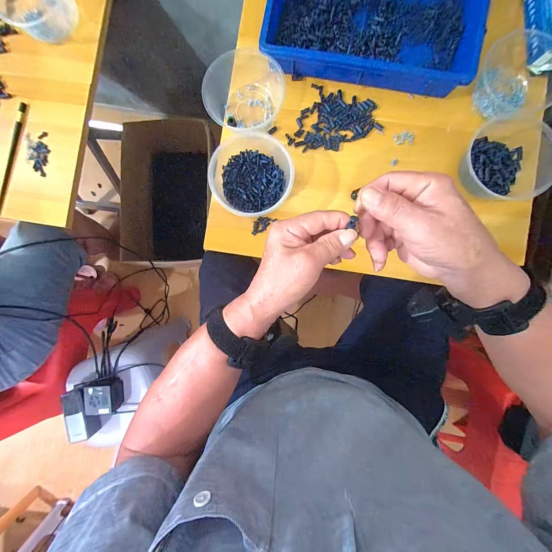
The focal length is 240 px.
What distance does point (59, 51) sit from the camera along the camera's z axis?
1.525ft

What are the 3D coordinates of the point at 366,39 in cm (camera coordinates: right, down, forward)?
(16.4, -43.0, 42.7)

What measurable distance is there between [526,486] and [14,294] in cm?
100.6

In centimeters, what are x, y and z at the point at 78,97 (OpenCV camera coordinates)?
(-39.2, -35.4, 46.7)

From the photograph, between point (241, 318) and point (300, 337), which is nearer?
point (241, 318)

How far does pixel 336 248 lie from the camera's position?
0.221 metres

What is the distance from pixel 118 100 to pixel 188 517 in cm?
126.1

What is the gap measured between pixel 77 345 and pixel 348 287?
0.926 metres

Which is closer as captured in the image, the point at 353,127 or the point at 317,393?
the point at 317,393

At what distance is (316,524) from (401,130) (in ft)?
1.832

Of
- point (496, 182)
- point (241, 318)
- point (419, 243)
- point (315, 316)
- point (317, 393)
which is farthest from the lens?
point (315, 316)

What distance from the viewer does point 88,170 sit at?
37.39 inches

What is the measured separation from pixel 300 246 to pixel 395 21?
52.6 centimetres

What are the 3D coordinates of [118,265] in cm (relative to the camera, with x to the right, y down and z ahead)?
(-70.8, -4.7, 105.6)

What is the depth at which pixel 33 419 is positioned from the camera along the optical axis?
0.709 m

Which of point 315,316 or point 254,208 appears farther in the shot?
point 315,316

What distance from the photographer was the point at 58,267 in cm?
62.0

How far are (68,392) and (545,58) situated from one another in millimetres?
1275

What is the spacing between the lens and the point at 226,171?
1.410ft

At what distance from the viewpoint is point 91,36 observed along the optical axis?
0.467 m

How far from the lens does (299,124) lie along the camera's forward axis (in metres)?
0.449

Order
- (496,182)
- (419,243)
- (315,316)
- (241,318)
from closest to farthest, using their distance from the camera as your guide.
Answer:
(419,243)
(241,318)
(496,182)
(315,316)

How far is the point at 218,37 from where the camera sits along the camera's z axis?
2.085 feet
